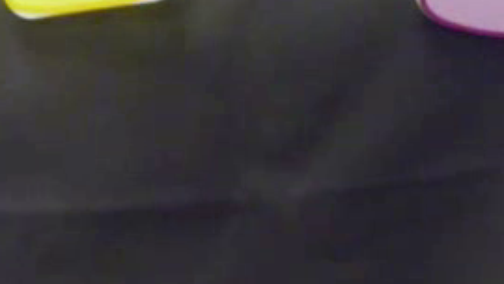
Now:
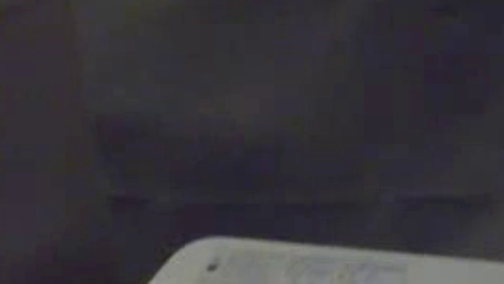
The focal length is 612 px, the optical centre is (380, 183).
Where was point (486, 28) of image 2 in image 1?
[391, 267]
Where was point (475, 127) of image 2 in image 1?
out of view
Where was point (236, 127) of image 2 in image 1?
out of view
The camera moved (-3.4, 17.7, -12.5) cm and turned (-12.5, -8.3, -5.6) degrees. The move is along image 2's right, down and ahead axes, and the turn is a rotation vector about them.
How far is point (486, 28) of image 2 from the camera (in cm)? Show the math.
Same point in image 1: (391, 267)
Lens distortion: too large to triangulate
Depth ≈ 68.8 cm
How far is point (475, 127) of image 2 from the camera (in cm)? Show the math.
Same point in image 1: out of view, so can't triangulate
Depth ≈ 75.6 cm
